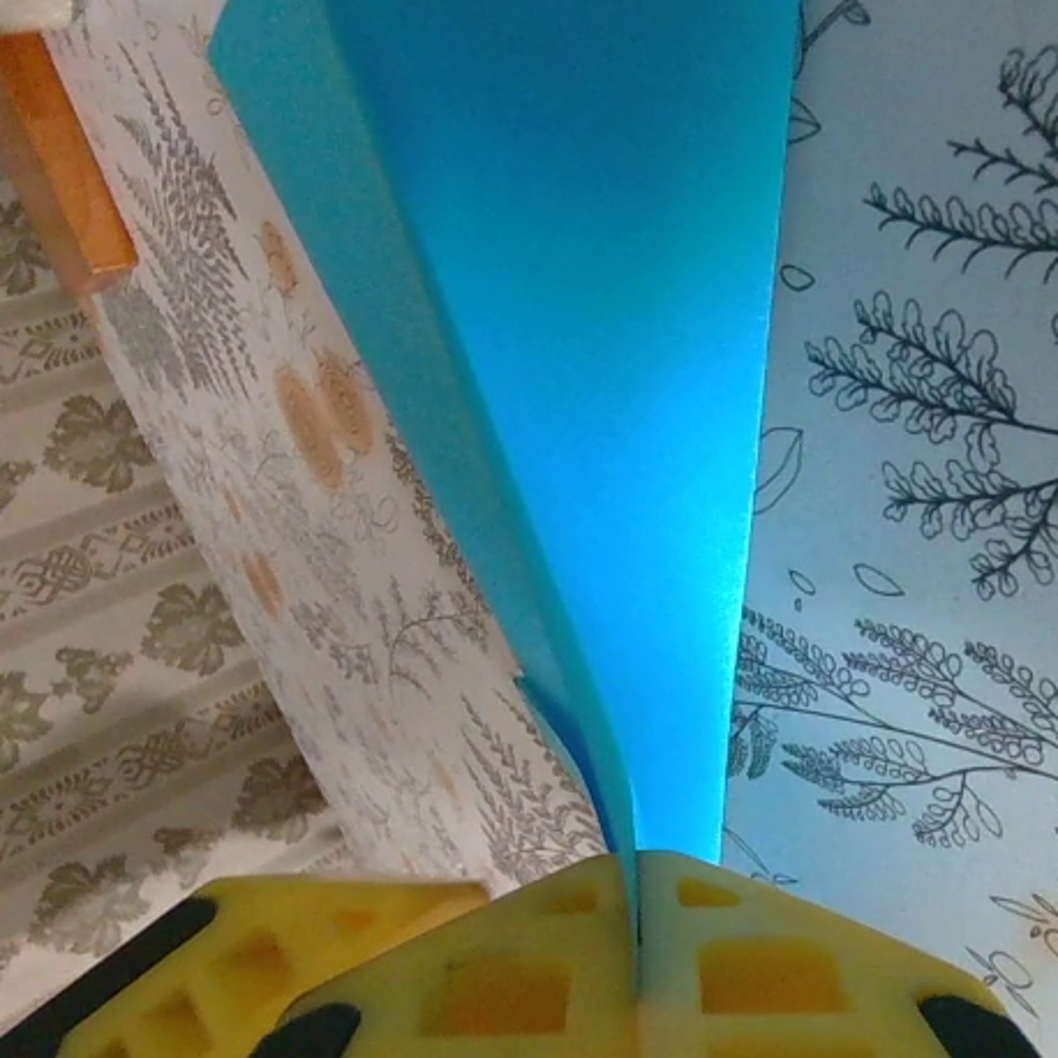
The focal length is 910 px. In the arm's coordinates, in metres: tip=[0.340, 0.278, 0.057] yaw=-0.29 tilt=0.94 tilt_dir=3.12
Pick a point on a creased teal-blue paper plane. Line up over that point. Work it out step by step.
Creased teal-blue paper plane: pixel (530, 190)
Spot straight below the gripper: (907, 704)
Gap right in the picture ≈ -0.039 m
Gap up in the picture ≈ 0.059 m
Picture right, in the arm's axes = (cos(yaw), sin(yaw)) = (cos(-0.29), sin(-0.29)) = (0.958, -0.286)
Picture up, in the arm's axes = (-sin(yaw), cos(yaw)) = (0.286, 0.958)
Move = gap right × picture right + gap up × picture up = -0.039 × (0.958, -0.286) + 0.059 × (0.286, 0.958) = (-0.020, 0.068) m
New position = tip + move = (0.340, 0.278) + (-0.020, 0.068) = (0.320, 0.346) m
Distance to move = √((-0.020)² + 0.068²) = 0.071 m
Lined up before moving (within 0.02 m)? 0.071 ≥ 0.02, so no
